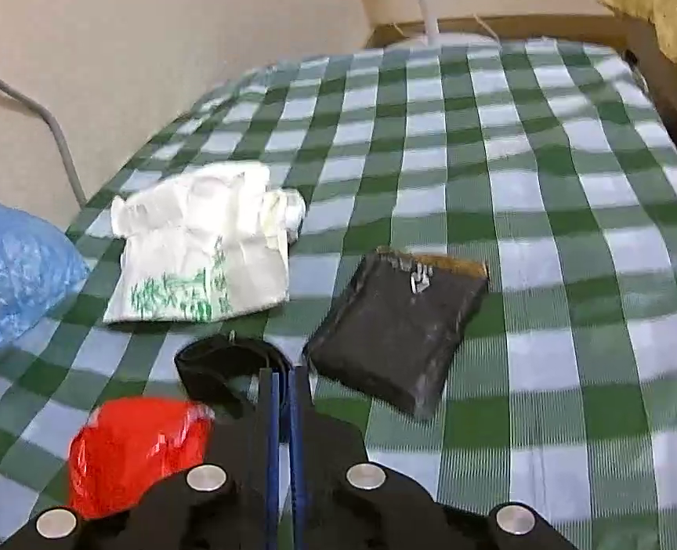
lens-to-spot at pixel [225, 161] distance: 15.4 inches.
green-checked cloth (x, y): [553, 191]
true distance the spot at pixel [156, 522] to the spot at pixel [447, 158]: 11.9 inches.
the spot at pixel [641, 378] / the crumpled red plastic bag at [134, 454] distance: 8.4 inches.
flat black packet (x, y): [400, 320]
